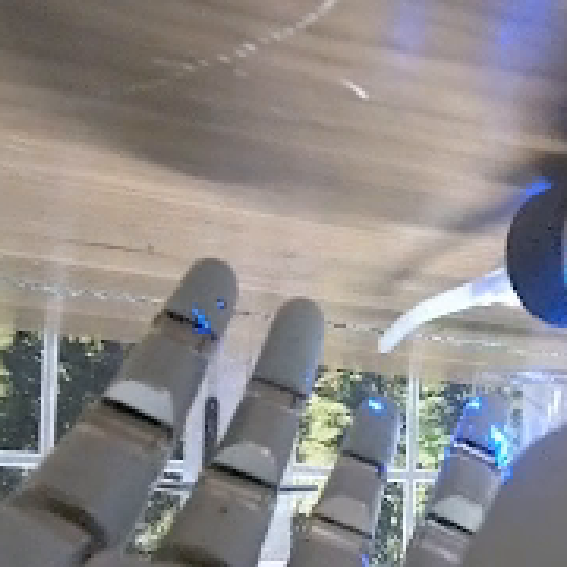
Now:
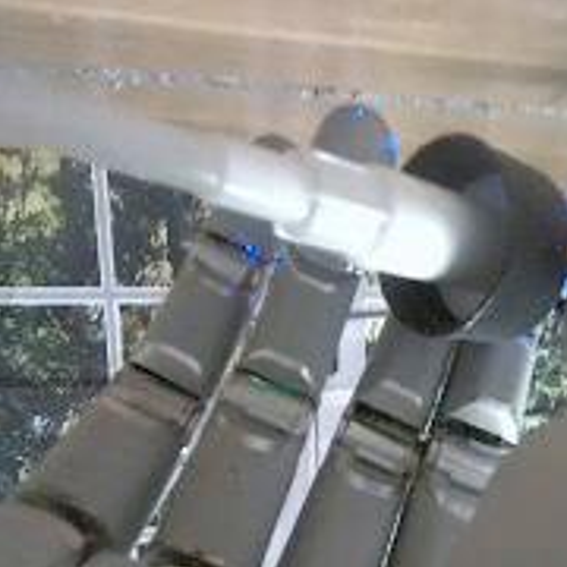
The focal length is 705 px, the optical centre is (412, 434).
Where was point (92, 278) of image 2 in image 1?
[31, 444]
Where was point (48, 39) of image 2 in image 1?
out of view
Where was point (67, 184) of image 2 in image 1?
[18, 357]
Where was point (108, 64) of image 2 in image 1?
[47, 284]
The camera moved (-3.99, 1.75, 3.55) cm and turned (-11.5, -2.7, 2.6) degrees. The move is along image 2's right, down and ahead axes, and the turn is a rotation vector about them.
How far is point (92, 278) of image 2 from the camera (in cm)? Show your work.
Same point in image 1: (31, 444)
Lens distortion: small, but non-square pixels can throw off triangulation
Estimated depth ≈ 58.5 cm
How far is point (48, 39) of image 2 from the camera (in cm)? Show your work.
Same point in image 1: out of view, so can't triangulate
Estimated depth ≈ 28.7 cm
